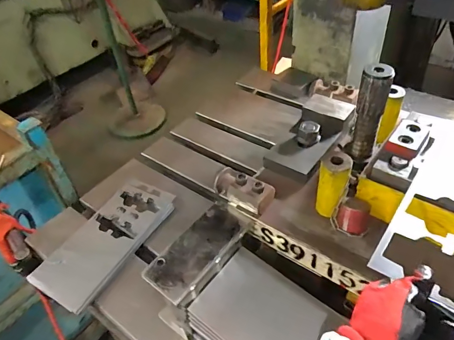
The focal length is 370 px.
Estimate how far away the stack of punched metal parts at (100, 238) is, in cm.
68.3
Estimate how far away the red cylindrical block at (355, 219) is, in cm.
49.9
